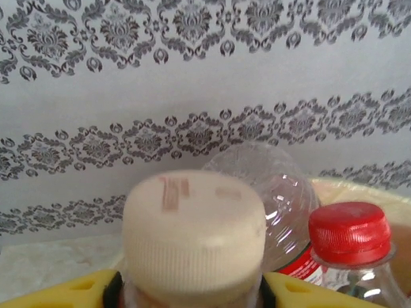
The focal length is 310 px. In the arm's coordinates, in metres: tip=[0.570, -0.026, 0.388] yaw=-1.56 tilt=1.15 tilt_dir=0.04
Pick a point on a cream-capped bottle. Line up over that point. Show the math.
Cream-capped bottle: at (193, 229)
Where the gripper would land: (190, 286)
Gap right in the image ≈ 0.002 m
Gap up in the image ≈ 0.000 m
Image right, in the arm's axes = (cos(yaw), sin(yaw)) = (cos(-1.56), sin(-1.56)) = (0.011, -1.000)
Image up, in the arm's axes = (-sin(yaw), cos(yaw)) = (1.000, 0.011)
Move = gap right · image right + gap up · image up = 0.002 · (0.011, -1.000) + 0.000 · (1.000, 0.011) = (0.000, -0.002) m
Goal = tip + move = (0.570, -0.026) + (0.000, -0.002) = (0.570, -0.028) m
Distance to move = √(0.000² + (-0.002)²) = 0.002 m
Lined up to begin with (within 0.02 m)? 0.002 < 0.02, so yes
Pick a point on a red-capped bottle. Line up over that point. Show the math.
Red-capped bottle: at (350, 232)
Where the gripper would land: (190, 286)
Gap right in the image ≈ 0.060 m
Gap up in the image ≈ 0.025 m
Image right, in the arm's axes = (cos(yaw), sin(yaw)) = (cos(-1.56), sin(-1.56)) = (0.011, -1.000)
Image up, in the arm's axes = (-sin(yaw), cos(yaw)) = (1.000, 0.011)
Move = gap right · image right + gap up · image up = 0.060 · (0.011, -1.000) + 0.025 · (1.000, 0.011) = (0.026, -0.060) m
Goal = tip + move = (0.570, -0.026) + (0.026, -0.060) = (0.596, -0.086) m
Distance to move = √(0.026² + (-0.060)²) = 0.065 m
Lined up to begin with (within 0.02 m)? 0.065 ≥ 0.02, so no
